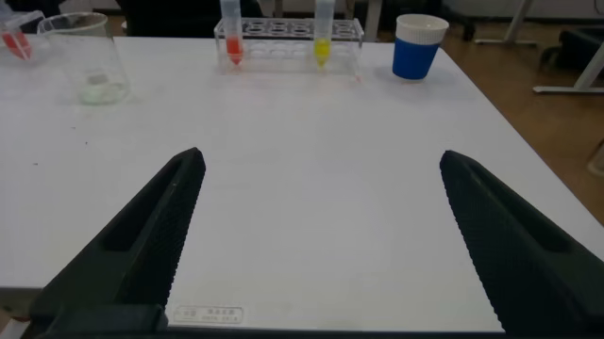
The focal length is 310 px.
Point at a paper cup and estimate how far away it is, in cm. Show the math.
Location: (410, 65)
Opposite edges: (395, 45), (437, 48)
Apparent size = √((437 − 395)² + (48 − 45)²) = 42 px
Actual size ≈ 6.4 cm
Distance = focal length × actual size ÷ apparent size = 310 × 6.4 ÷ 42 = 47.2 cm
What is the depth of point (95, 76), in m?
0.426
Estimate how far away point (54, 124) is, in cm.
40.3
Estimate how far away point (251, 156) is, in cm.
36.4
